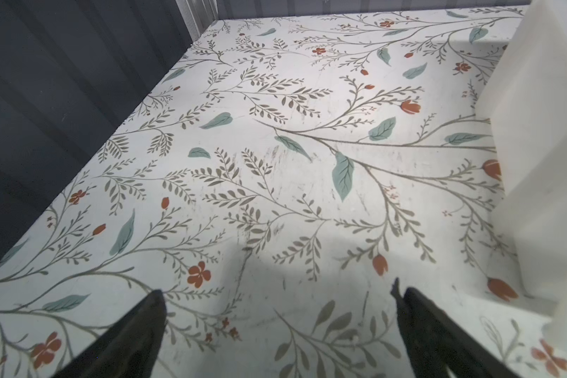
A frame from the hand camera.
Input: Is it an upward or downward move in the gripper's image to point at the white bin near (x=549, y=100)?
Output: Up.
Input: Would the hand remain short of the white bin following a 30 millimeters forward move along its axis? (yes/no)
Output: Yes.
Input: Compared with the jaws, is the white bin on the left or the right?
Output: Right.
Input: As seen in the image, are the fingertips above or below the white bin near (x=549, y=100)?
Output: Below.
